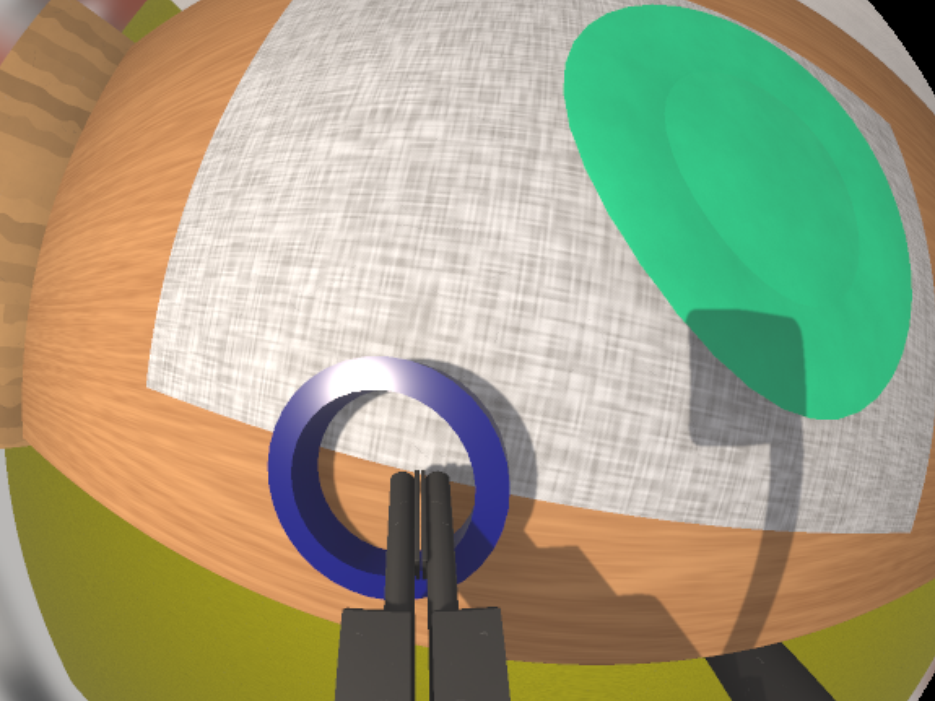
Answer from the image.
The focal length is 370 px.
Question: How far left or right should I steer the arm to line up with the plate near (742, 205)? [cm] Answer in JSON. Count left as positive.
Answer: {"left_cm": -16.1}

Question: Left/right offset of the roll of tape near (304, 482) with respect to the end effector? [cm] Answer in JSON. Use signs: + is left.
Answer: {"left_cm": 5.1}

Question: Would the plate remain out ahead of the end effector after it moves 13 centimetres forward? Answer in JSON.
Answer: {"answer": false}

Question: From the tips of the fingers, how far forward along the approach axis is the roll of tape? [cm] Answer in JSON.
Answer: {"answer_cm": 0.8}

